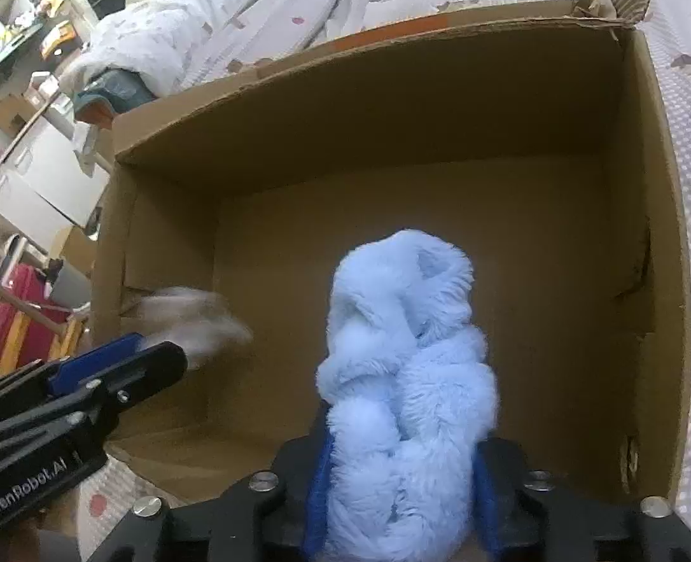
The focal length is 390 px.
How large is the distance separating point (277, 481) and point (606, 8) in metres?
0.214

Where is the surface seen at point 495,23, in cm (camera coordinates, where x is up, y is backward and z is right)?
(8.8, -10.4, 4.6)

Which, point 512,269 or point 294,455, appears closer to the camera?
point 294,455

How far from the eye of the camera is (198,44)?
57.5cm

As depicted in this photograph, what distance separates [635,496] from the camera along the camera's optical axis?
91 millimetres

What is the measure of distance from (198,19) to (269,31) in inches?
6.51

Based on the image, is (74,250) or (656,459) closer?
(656,459)

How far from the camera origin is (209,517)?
0.222ft

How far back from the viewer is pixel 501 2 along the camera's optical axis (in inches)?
15.33

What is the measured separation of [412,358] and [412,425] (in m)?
0.018

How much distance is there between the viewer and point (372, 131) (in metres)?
0.188

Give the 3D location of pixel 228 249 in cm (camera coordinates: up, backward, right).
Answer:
(2.5, -29.0, -8.9)

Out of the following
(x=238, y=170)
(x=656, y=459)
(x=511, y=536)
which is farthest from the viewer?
(x=238, y=170)

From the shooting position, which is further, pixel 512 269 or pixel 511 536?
pixel 512 269

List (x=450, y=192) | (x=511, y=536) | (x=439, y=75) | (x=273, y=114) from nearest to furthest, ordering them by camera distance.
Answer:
(x=511, y=536)
(x=439, y=75)
(x=273, y=114)
(x=450, y=192)

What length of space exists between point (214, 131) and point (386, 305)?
5.81 inches

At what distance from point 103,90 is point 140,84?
0.062m

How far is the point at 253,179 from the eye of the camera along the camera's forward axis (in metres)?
0.258

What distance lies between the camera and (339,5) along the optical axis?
0.626m

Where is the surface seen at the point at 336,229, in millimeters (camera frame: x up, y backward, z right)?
(32, -243, -6)

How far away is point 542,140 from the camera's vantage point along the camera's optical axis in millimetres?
170

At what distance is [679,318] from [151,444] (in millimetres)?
266

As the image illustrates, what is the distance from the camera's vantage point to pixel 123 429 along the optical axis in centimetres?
21.1
